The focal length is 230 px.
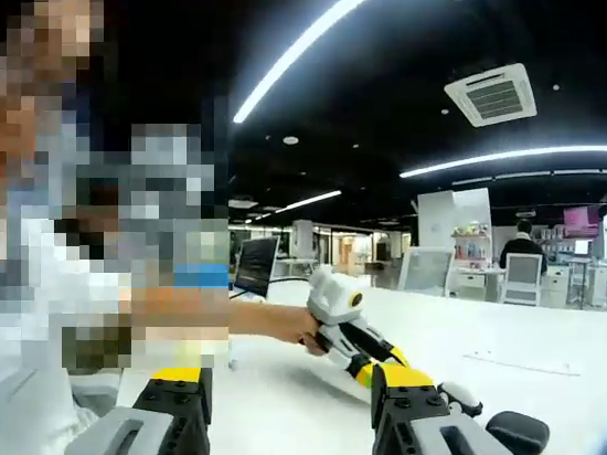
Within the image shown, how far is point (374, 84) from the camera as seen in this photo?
2054 millimetres

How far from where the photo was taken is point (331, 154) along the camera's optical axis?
3765 millimetres

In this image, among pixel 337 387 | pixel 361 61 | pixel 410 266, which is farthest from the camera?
pixel 361 61

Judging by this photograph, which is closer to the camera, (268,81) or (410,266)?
(410,266)

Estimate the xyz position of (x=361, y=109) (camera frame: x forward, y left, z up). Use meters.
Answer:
(2.533, -0.705, 1.447)

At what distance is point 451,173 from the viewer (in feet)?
12.956

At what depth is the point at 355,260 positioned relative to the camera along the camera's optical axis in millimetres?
5093

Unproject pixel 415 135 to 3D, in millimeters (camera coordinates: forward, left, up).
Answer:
(2851, -1572, 1338)

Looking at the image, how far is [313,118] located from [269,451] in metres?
3.149

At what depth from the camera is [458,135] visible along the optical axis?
2.553 meters

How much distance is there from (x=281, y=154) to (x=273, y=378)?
3857mm

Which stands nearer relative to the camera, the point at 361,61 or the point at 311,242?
the point at 361,61

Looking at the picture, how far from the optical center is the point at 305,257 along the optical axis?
5.102 metres

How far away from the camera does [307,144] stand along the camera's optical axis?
3.489 metres

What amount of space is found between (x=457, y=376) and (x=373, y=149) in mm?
3624

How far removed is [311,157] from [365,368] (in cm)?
394.3

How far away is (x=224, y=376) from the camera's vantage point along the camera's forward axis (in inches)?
11.98

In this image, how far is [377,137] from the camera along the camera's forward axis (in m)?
3.100

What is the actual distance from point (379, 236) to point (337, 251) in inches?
40.57

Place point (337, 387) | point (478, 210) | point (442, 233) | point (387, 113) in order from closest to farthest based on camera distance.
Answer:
point (337, 387), point (387, 113), point (478, 210), point (442, 233)

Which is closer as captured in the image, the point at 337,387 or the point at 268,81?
the point at 337,387

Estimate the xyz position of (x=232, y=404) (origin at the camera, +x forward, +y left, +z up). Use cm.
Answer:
(22.9, 9.2, -22.8)

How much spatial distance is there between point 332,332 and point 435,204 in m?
5.600
